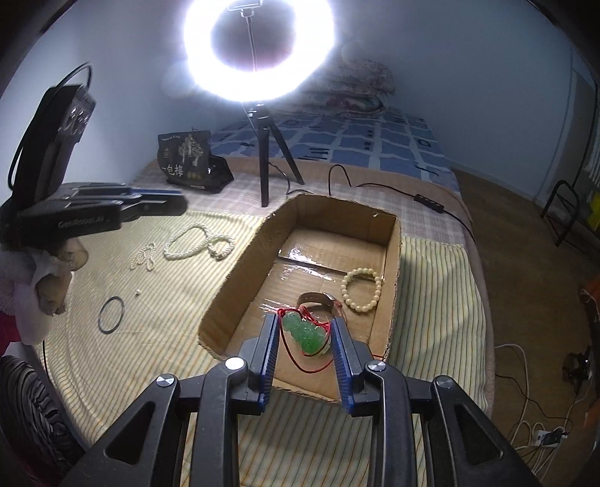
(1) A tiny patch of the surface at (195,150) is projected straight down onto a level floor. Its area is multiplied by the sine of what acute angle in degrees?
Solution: 19°.
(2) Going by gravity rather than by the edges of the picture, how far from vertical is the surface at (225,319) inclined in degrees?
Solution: 10°.
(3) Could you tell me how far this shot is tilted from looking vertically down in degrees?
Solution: 46°.
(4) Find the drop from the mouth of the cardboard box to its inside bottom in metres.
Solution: 0.055 m.
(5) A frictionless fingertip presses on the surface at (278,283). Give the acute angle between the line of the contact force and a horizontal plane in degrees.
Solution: 89°.
